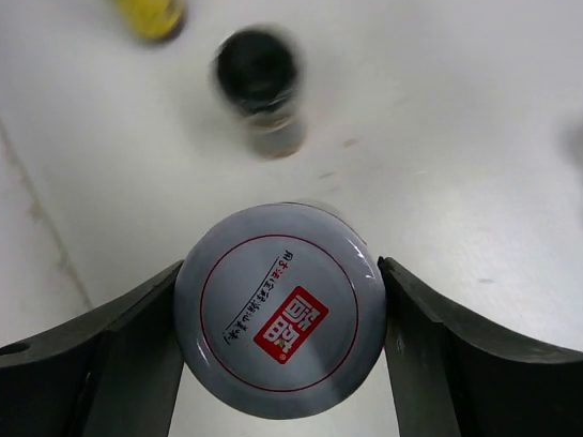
Which one is deeper in the image, the red-and-white-lidded jar at <278, 312> or the spot at pixel <185, 245>? Answer: the spot at pixel <185, 245>
Compute the depth of the spot at pixel <218, 416> in camera coordinates. I need it in metres. Roughly is fine. Answer: 0.28 m
Give me the range from the camera to the spot at pixel <219, 326>. I need it in metres. Roughly is fine. Answer: 0.11 m
